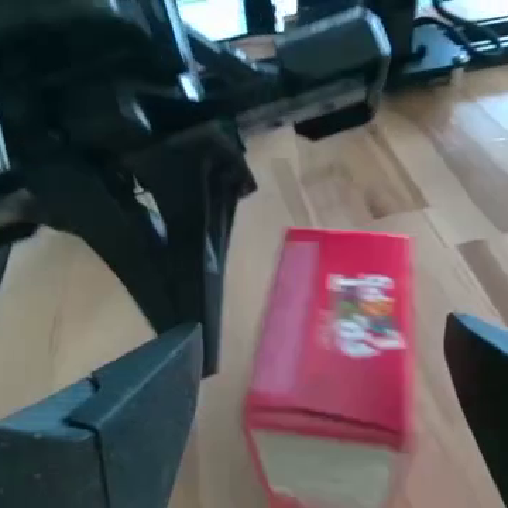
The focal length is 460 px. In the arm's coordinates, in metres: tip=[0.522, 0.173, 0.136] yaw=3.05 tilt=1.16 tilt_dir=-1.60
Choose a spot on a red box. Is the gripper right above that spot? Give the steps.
Red box: pixel (353, 273)
Going straight down, the gripper lands: below the image
Offset right in the image ≈ 0.010 m
Offset up in the image ≈ 0.030 m
Image right, in the arm's axes = (cos(yaw), sin(yaw)) = (cos(3.05), sin(3.05)) = (-0.996, 0.091)
Image up, in the arm's axes = (-sin(yaw), cos(yaw)) = (-0.091, -0.996)
Move = offset right × image right + offset up × image up = 0.010 × (-0.996, 0.091) + 0.030 × (-0.091, -0.996) = (-0.013, -0.029) m
New position = tip + move = (0.522, 0.173) + (-0.013, -0.029) = (0.509, 0.144) m
Length of the move = √((-0.013)² + (-0.029)²) = 0.032 m
Lined up (within 0.02 m)? 0.032 ≥ 0.02, so no
